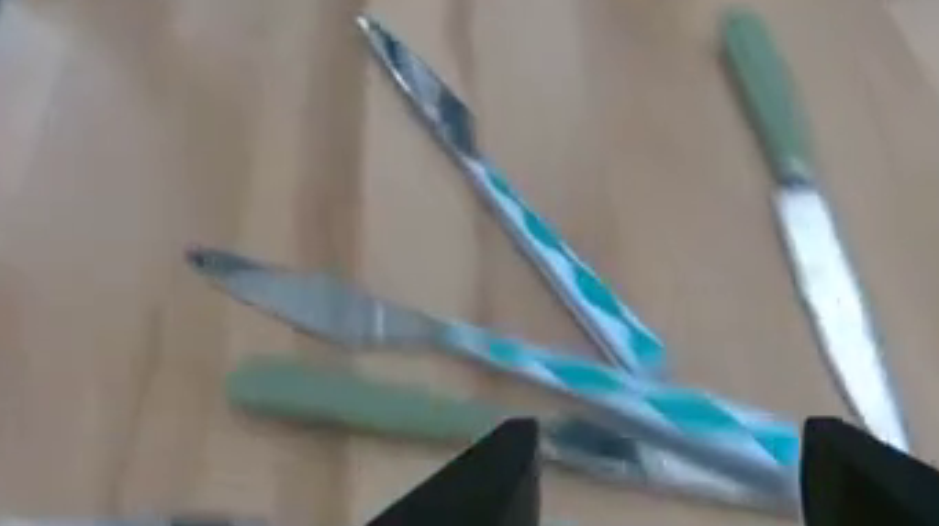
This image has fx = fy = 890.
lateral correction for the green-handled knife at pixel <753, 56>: right
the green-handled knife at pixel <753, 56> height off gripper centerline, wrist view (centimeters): up 2.0
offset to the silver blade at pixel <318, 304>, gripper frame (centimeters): left 10.0, then down 5.1, then forward 18.4
